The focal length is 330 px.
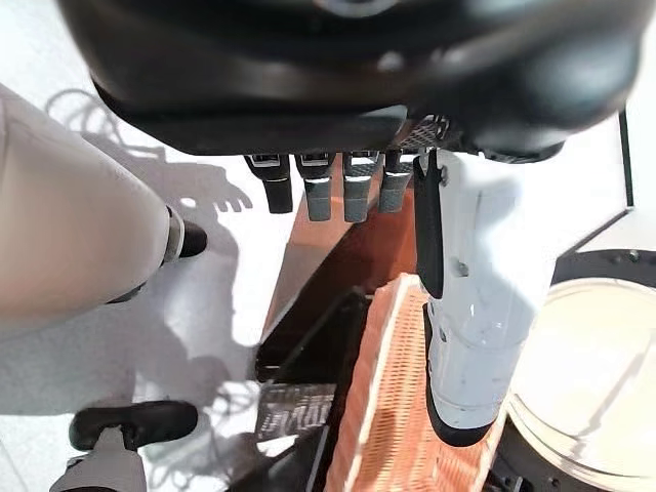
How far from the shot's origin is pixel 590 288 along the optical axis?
467mm

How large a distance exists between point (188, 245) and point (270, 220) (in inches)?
6.08

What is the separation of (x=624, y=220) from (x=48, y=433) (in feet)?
5.805

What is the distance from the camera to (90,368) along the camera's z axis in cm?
48.8

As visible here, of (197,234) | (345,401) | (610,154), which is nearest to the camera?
(345,401)

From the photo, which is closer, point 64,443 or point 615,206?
point 64,443

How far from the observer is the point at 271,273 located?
2.018ft

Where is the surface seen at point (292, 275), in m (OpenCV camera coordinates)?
(-0.086, 0.065, 0.636)

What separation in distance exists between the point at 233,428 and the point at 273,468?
10.4 centimetres

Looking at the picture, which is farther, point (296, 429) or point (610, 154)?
point (610, 154)

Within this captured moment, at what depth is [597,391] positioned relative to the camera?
18.31 inches

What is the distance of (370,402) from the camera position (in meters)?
0.324

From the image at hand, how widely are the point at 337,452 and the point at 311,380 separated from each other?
19.8cm

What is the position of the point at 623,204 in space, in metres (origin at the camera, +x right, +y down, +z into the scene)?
(1.181, -0.154, 1.364)

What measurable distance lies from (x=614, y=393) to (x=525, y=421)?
127 mm

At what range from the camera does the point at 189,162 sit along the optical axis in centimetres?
54.4

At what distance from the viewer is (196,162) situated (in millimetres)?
549

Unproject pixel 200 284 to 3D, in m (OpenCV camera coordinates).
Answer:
(-0.230, 0.072, 0.557)

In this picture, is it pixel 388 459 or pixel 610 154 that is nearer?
pixel 388 459

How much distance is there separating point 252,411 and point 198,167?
0.442 m

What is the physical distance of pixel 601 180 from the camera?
1.283 meters

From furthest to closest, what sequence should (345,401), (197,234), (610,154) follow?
1. (610,154)
2. (197,234)
3. (345,401)

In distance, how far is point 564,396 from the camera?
18.87 inches
